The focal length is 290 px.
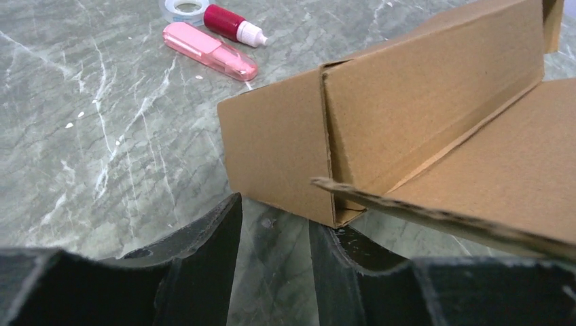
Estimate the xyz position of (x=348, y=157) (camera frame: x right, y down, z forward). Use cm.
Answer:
(2.0, -0.2, 9.7)

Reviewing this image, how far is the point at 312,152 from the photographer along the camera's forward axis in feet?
0.338

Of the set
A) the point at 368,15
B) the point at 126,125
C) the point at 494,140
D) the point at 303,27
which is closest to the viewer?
the point at 494,140

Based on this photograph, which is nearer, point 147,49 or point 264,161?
point 264,161

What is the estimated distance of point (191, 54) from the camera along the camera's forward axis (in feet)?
0.763

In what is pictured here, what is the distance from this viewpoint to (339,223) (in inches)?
4.04

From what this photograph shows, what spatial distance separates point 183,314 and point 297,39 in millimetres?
259

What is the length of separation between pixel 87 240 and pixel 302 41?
0.748 ft

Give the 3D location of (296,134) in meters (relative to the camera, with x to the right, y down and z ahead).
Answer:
(0.003, -0.011, 0.107)

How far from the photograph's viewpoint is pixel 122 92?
21.1 cm

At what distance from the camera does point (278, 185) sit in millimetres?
128

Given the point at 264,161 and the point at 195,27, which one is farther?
the point at 195,27

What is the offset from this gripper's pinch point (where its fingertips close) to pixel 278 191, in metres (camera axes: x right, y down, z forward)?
(0.002, -0.006, -0.020)

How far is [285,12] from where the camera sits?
0.966 ft

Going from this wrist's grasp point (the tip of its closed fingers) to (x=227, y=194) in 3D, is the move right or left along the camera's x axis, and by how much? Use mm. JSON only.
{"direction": "left", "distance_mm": 30}

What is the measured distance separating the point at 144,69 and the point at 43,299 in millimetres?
230

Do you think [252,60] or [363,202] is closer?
[363,202]

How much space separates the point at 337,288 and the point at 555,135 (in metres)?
0.116

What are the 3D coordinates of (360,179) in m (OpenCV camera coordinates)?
(0.025, 0.005, 0.100)

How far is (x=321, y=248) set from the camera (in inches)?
3.47

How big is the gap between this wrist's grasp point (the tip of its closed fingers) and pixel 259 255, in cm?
3.5

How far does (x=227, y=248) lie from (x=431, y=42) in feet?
0.370

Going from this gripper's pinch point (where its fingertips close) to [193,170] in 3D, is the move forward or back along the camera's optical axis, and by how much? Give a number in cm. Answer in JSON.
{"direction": "forward", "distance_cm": 3.4}

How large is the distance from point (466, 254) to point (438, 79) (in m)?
0.114

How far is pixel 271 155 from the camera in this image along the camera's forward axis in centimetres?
12.5

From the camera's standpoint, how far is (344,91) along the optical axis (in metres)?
0.094

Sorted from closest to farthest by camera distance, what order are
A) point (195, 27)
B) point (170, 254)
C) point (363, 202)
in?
point (170, 254)
point (363, 202)
point (195, 27)
